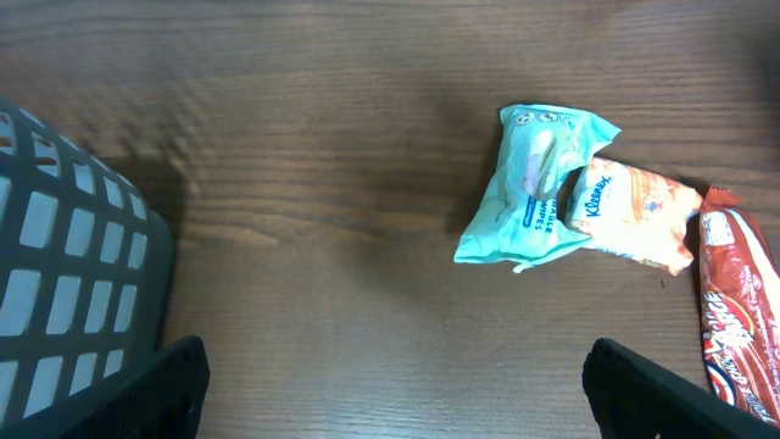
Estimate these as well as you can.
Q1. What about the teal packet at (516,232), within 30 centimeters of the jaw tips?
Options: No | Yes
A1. Yes

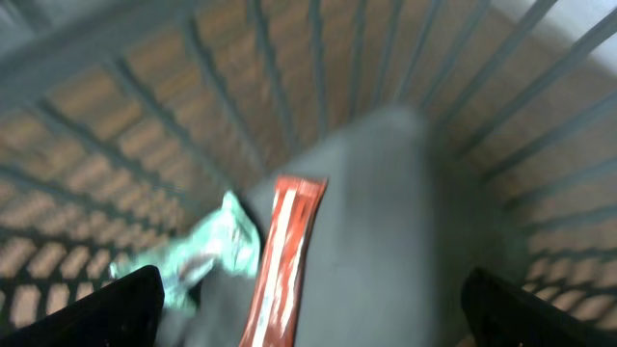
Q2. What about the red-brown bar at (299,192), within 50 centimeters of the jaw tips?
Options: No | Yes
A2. Yes

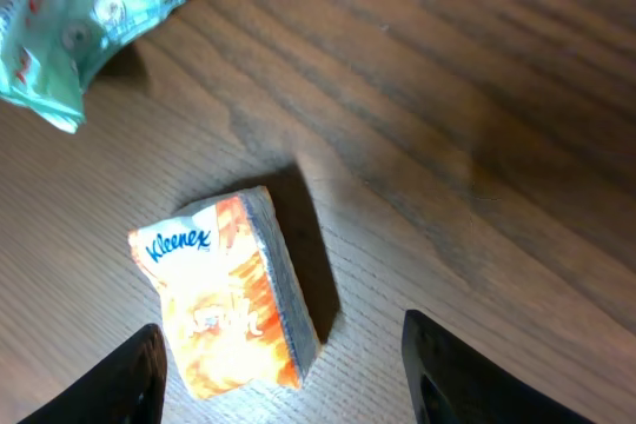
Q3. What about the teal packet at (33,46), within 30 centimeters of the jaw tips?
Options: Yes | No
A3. Yes

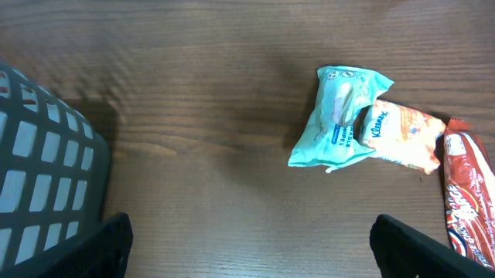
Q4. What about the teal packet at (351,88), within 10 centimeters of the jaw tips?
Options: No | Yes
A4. No

